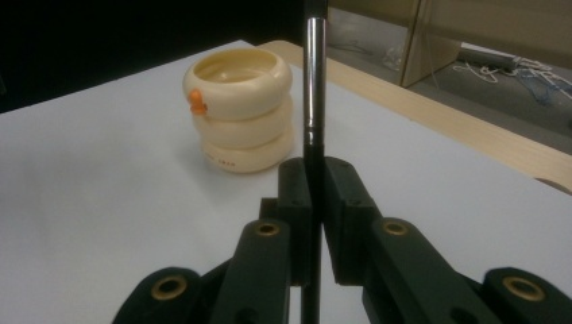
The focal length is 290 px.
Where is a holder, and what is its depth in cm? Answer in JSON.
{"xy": [240, 115], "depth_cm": 25.3}
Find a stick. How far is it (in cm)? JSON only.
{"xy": [312, 81], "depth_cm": 9.0}
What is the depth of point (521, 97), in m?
1.671
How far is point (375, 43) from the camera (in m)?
2.341
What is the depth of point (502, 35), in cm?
131.2
